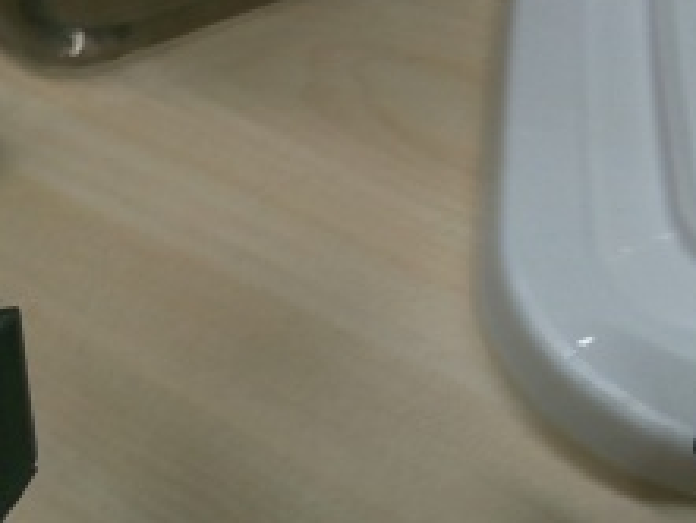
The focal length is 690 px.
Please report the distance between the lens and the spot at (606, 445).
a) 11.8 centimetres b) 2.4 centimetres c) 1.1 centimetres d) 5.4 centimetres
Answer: a) 11.8 centimetres
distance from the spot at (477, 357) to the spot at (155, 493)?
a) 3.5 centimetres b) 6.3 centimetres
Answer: b) 6.3 centimetres
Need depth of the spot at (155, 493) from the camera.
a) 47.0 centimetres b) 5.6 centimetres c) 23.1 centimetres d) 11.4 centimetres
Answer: d) 11.4 centimetres
